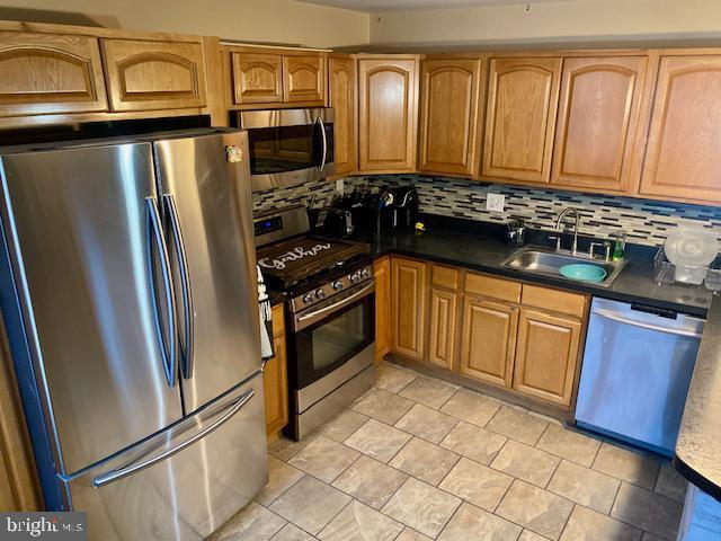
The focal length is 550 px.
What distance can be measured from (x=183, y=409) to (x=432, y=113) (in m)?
2.28

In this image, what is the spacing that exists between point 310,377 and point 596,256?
1.82 m

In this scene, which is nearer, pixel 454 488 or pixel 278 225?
pixel 454 488

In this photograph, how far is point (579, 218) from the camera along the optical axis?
3.33m

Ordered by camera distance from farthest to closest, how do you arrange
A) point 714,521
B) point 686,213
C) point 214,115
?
point 686,213 > point 214,115 > point 714,521

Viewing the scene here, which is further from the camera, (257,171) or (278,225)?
(278,225)

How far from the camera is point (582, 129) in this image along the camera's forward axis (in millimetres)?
2928

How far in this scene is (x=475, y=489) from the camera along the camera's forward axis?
8.66 ft

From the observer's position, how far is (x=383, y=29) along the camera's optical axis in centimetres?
376

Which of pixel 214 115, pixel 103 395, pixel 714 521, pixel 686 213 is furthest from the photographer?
pixel 686 213

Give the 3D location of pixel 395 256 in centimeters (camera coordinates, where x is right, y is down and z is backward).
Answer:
(22, -9, -345)

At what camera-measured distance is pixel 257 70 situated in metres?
2.60

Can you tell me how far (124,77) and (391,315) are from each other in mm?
2177

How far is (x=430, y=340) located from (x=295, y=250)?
1.07 metres

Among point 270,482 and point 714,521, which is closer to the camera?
point 714,521

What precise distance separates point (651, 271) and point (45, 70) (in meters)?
2.96

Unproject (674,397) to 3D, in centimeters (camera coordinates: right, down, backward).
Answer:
(154, 62, -270)

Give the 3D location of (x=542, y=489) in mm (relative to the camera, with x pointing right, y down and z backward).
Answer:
(871, 1049, -2639)

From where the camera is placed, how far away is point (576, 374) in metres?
3.01

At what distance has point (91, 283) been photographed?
1.69 meters

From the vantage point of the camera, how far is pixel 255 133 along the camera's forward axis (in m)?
2.60

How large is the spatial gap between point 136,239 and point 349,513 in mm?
1560

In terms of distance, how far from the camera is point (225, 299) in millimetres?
2131
